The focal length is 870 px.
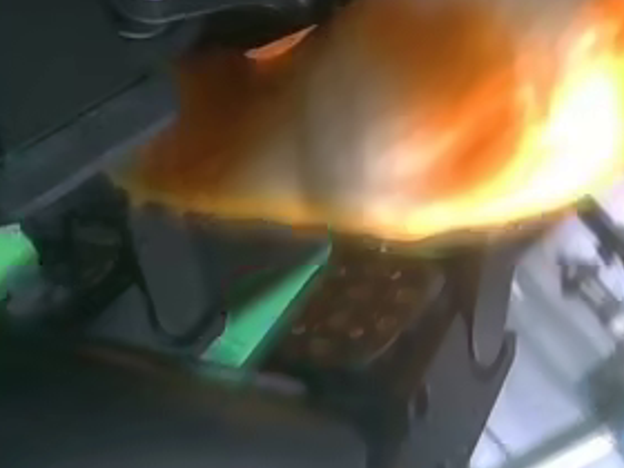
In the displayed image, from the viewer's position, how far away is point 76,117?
0.261 ft

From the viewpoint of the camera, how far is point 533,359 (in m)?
1.731

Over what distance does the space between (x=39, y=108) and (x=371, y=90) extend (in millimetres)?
35

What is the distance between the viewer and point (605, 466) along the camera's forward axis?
1.688m

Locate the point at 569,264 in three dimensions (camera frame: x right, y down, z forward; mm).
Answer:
(467, 54, 1546)

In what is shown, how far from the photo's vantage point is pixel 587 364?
1.655 m

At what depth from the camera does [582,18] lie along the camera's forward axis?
9.4 cm

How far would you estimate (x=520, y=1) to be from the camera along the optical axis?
9.4 cm

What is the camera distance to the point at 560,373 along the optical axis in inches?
66.70

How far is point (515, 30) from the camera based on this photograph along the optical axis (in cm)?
9.3

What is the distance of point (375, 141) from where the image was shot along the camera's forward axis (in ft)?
0.311

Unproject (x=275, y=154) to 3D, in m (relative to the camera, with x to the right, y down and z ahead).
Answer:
(-0.004, -0.009, 0.104)

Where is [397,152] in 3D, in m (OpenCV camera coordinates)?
(0.009, -0.009, 0.094)

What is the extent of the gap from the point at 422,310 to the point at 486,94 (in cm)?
3.3
